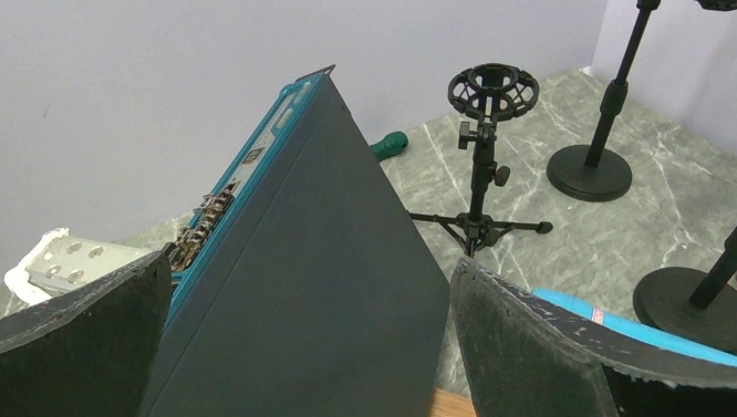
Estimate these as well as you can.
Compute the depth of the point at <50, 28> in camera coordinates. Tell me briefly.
Somewhere near 48.2 cm.
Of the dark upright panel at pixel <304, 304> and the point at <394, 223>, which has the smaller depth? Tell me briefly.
The dark upright panel at pixel <304, 304> is closer.
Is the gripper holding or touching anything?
It seems to have a large dark grey, flat-sided object between its jaws, though firm contact isn't clear.
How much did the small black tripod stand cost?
Can't tell from the photo
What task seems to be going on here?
Probably grasping or moving a boxy object
